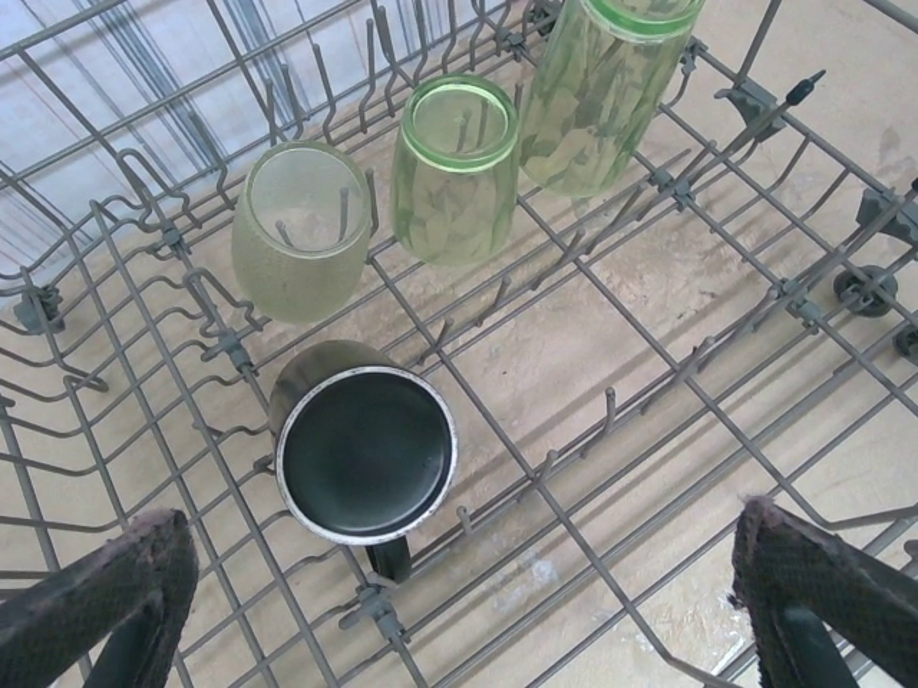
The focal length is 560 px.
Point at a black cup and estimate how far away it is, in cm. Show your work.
Location: (362, 429)
Opposite edges: (311, 529), (407, 371)
Size in the image = sqrt((407 - 311)**2 + (529 - 371)**2) = 185 px
Physical size ~ 7.8 cm
Distance from the camera = focal length * physical size / size in the image = 560 * 7.8 / 185 = 23.6 cm
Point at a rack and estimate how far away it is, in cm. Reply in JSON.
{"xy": [96, 393], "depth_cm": 40.3}
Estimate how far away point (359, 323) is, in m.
0.403
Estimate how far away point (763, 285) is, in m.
0.385
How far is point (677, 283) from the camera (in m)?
0.392
